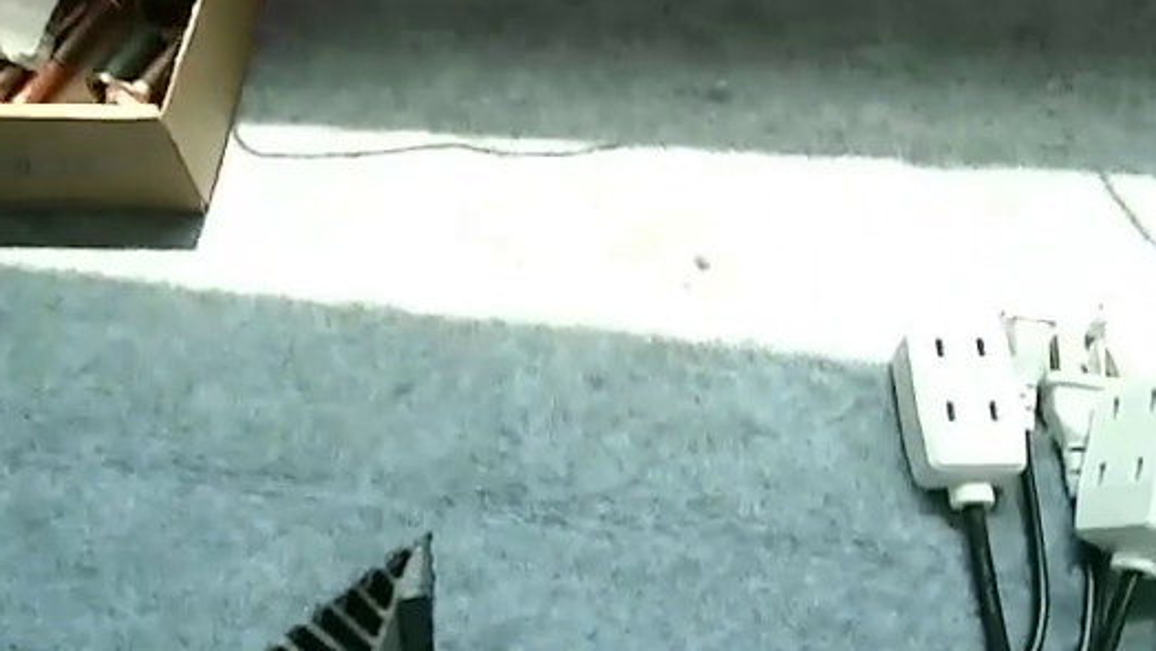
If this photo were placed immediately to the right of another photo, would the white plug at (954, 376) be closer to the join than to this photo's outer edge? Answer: no
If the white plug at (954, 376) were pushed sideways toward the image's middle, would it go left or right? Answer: left
